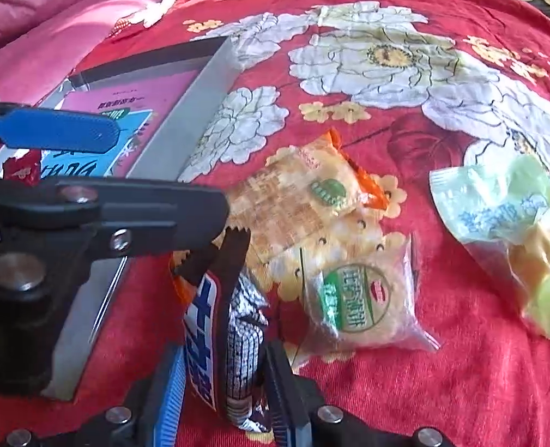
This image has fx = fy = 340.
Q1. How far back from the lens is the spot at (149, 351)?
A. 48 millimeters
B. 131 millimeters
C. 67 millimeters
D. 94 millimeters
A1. B. 131 millimeters

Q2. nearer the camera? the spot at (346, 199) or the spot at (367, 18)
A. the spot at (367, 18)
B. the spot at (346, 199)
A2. B. the spot at (346, 199)

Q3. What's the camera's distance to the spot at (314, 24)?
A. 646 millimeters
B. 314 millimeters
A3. B. 314 millimeters

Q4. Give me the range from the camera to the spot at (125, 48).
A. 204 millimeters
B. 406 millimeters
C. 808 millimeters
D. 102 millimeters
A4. B. 406 millimeters

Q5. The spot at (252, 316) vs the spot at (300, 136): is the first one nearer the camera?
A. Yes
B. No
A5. A. Yes

